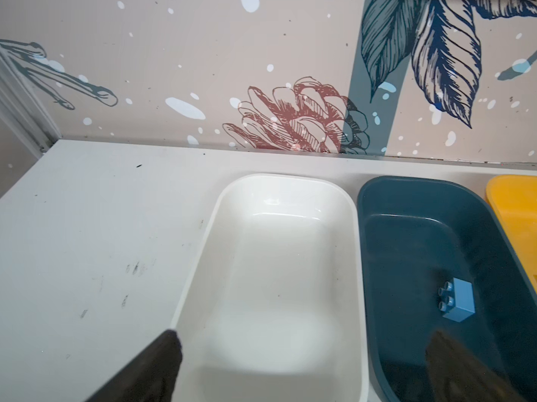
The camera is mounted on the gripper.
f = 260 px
Using clock directions with 12 straight ahead, is the dark teal tub at [433, 236] nearer 3 o'clock or 9 o'clock for someone in front of the camera facing it? 9 o'clock
Scanning this image right to left, as in Arabic, would you reach the dark teal tub at [433, 236] before or after the centre? before
